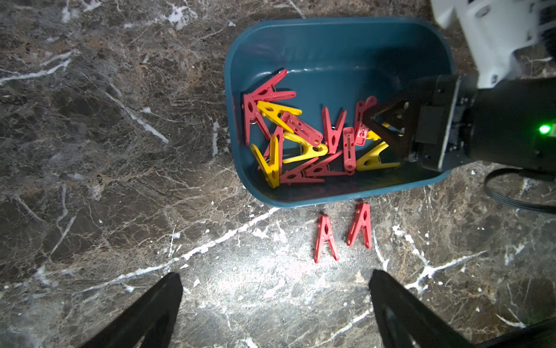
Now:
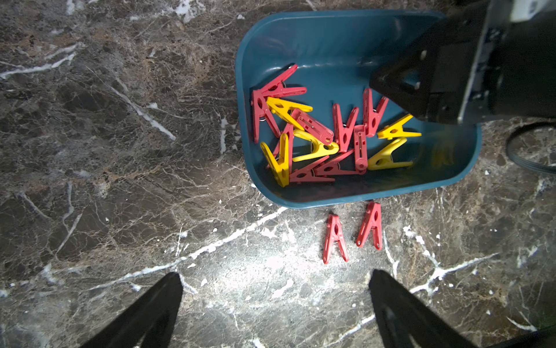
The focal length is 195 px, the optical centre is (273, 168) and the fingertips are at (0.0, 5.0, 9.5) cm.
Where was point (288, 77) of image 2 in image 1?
[278, 82]
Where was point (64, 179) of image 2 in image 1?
[58, 182]
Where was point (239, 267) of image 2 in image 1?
[231, 267]
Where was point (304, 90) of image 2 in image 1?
[294, 93]
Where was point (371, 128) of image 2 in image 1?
[360, 130]
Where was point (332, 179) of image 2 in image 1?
[321, 180]
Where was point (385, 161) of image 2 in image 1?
[373, 162]
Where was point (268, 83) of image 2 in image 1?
[258, 88]
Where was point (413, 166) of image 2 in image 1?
[401, 166]
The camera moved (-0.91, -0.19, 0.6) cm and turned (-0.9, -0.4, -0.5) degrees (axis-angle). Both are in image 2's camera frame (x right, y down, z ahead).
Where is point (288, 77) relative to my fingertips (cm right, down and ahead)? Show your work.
Match in image 1: (278, 82)
Lens distortion: small
Without the rotation = (278, 82) rotated by (0.9, 0.4, 0.5) degrees = (280, 78)
Parallax in x = 280 - 288 = -8 px, too small to triangulate
Depth ~ 23.6 cm
Right of the camera ~ 1.9 cm
Down from the camera ~ -10.3 cm
From the fingertips = (right, down, depth) - fingertips = (1.9, -10.3, 23.6) - (0.0, 5.0, 9.5) = (1.9, -15.3, 14.1) cm
Between the fingers? no
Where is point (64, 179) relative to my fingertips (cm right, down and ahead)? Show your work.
Match in image 1: (58, 182)
Lens distortion: small
Without the rotation = (58, 182) rotated by (0.9, 0.4, 0.5) degrees = (61, 177)
Parallax in x = 61 - 64 = -3 px, too small to triangulate
Depth ~ 20.6 cm
Right of the camera = (x - centre x) * depth / focal length = (64 - 273) * 20.6 / 195 = -22.1 cm
Down from the camera = (y - centre y) * depth / focal length = (179 - 168) * 20.6 / 195 = 1.2 cm
From the fingertips = (right, down, depth) - fingertips = (-22.1, 1.2, 20.6) - (0.0, 5.0, 9.5) = (-22.1, -3.8, 11.1) cm
Between the fingers? no
